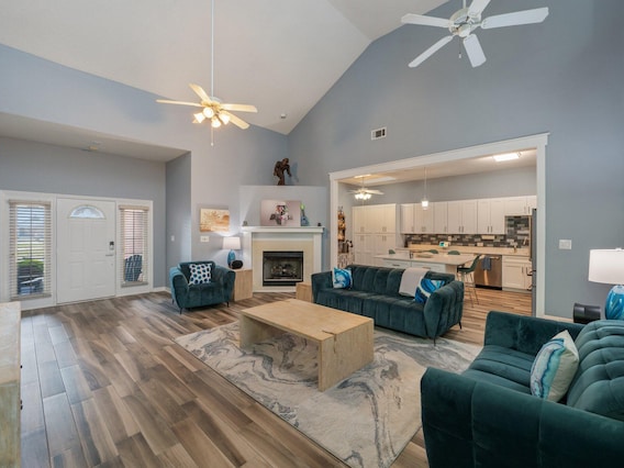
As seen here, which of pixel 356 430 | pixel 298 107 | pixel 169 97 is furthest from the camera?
pixel 298 107

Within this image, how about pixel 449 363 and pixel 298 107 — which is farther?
pixel 298 107

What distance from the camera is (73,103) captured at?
4.75 meters

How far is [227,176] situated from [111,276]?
3152mm

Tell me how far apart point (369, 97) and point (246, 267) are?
442 cm

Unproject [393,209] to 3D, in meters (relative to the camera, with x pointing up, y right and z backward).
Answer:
(0.71, 2.37, -8.38)

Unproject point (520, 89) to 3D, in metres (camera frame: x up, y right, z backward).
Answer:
(1.96, 2.84, -3.88)

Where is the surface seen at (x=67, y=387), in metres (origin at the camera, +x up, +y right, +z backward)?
(-1.39, -2.20, -2.77)

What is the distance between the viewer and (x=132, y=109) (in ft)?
17.4

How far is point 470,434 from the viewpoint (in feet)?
4.24

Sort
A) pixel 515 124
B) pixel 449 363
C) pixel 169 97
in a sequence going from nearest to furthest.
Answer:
pixel 449 363 < pixel 515 124 < pixel 169 97

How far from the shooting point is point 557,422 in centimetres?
105

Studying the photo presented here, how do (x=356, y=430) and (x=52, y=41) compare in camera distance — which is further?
(x=52, y=41)

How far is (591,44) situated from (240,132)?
19.7 feet

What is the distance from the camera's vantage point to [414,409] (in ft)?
7.44

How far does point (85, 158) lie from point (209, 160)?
231 centimetres

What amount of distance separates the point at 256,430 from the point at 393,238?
696 cm

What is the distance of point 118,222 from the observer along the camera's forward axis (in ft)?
20.9

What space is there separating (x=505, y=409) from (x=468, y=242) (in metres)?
7.27

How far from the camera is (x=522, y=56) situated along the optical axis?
3853 mm

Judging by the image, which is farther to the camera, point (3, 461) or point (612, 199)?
point (612, 199)

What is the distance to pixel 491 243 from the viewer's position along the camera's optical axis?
725cm

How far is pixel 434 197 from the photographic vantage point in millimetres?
7982
